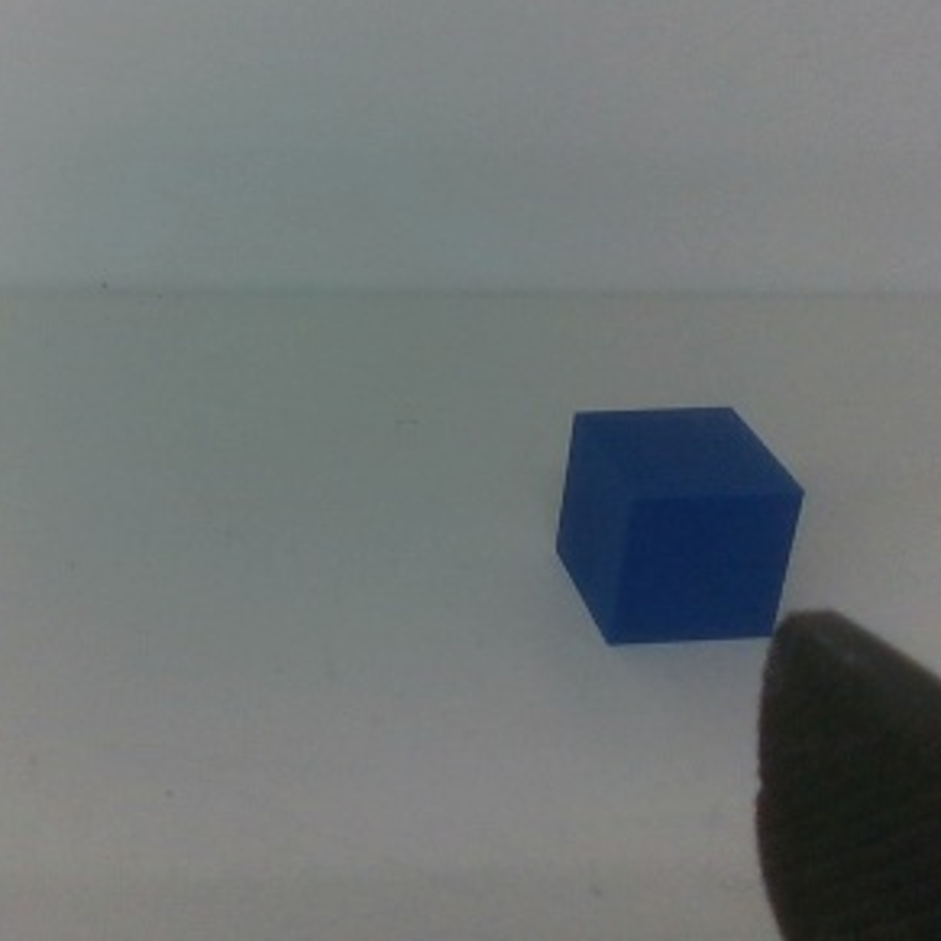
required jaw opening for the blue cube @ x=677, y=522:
69 millimetres
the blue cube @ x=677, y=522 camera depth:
412 millimetres
